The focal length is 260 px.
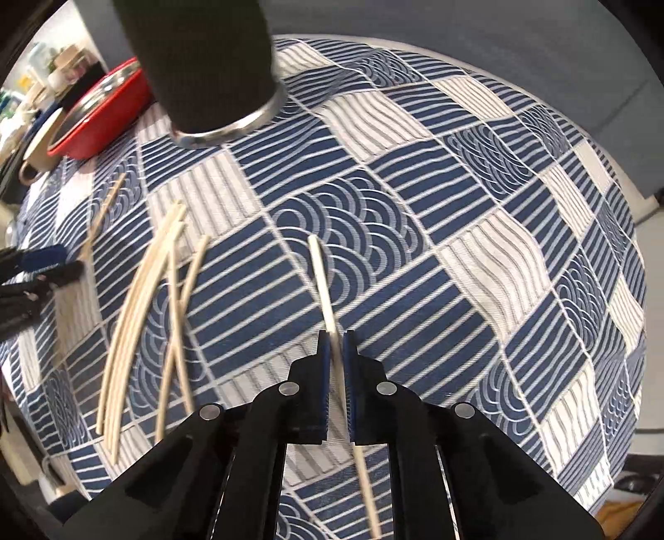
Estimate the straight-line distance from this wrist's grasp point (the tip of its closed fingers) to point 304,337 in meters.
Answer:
0.016

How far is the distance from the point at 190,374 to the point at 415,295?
0.450 ft

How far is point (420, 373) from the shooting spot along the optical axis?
125 mm

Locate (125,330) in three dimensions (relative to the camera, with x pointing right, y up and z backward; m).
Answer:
(-0.138, -0.037, -0.129)

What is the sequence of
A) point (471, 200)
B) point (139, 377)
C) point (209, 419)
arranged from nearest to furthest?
1. point (209, 419)
2. point (139, 377)
3. point (471, 200)

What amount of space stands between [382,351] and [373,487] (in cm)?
8.3

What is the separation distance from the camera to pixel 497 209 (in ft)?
0.511

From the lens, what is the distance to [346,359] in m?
0.099

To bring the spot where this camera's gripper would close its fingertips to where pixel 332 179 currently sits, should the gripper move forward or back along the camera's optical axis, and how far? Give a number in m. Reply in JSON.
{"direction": "forward", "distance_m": 0.030}

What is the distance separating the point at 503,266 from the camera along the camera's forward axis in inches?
5.60

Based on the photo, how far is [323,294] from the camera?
5.43 inches

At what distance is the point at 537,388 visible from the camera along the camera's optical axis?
0.118 meters

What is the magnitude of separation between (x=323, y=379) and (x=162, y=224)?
0.505 feet

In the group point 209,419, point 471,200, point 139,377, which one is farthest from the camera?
point 471,200

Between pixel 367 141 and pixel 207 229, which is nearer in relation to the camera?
pixel 207 229

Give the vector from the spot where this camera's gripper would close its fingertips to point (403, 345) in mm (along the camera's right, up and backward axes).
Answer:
(38, -1, -1)

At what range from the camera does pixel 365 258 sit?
144 millimetres

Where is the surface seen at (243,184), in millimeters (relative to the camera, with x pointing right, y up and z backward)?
(-59, 62, -159)

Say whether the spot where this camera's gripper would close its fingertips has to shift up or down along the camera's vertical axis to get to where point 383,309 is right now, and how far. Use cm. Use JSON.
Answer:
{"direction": "up", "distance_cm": 1.9}

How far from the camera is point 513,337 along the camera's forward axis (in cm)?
12.9

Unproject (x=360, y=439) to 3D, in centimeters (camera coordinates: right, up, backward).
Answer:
(0.9, -4.7, -6.3)

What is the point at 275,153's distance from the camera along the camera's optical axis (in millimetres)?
166

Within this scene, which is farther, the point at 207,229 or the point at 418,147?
the point at 418,147

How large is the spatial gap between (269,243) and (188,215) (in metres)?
0.066

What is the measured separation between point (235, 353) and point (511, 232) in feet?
0.648

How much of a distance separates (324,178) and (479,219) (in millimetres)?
110

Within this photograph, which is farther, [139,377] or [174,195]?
[174,195]
